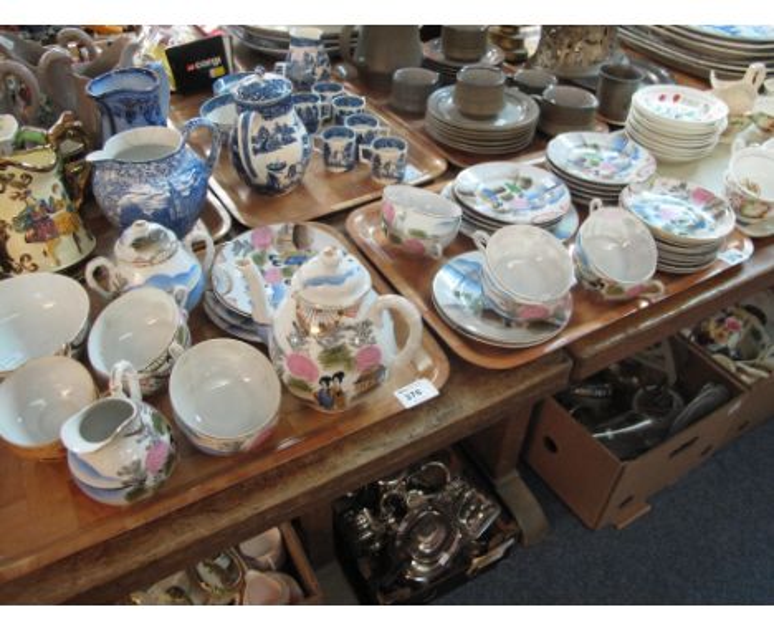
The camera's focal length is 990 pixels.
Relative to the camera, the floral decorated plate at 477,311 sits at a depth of 3.9 ft.
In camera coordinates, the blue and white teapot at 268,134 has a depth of 4.3 ft.
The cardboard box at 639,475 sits 4.8 ft from the camera.
